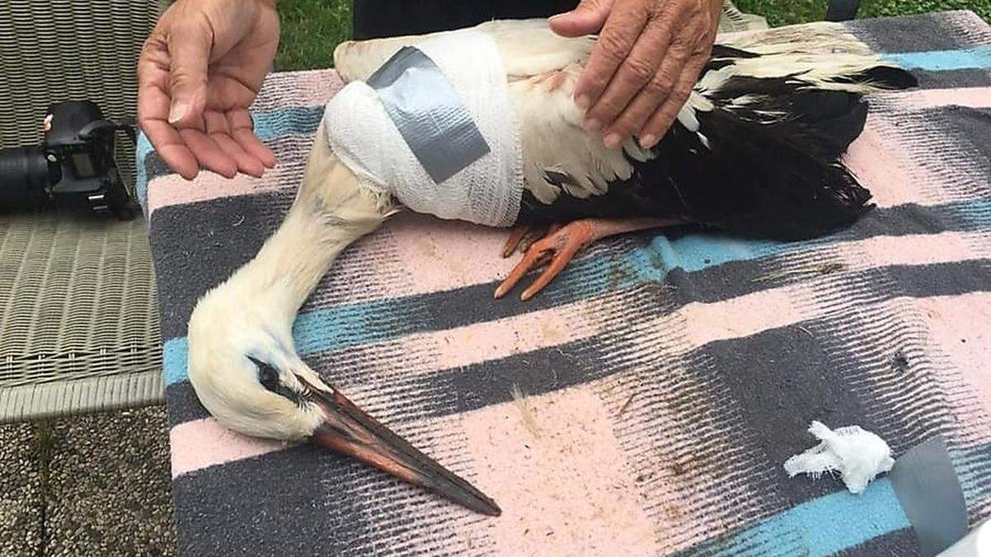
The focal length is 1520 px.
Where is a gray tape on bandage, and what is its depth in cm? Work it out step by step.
Location: (428, 113)
Edge pixels: (391, 58), (464, 167)
Apparent size = √((464 − 391)² + (167 − 58)²) = 131 px
Actual size ≈ 10.1 cm
Distance from the camera = focal length × actual size / apparent size = 1520 × 10.1 / 131 = 117.2 cm
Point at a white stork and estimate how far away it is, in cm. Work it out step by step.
Location: (575, 178)
Edge pixels: (188, 366), (887, 64)
Apparent size = √((887 − 188)² + (366 − 64)²) = 761 px
Actual size ≈ 61.2 cm
Distance from the camera = focal length × actual size / apparent size = 1520 × 61.2 / 761 = 122.2 cm
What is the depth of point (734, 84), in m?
1.230
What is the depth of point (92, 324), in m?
1.246
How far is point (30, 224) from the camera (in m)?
1.381
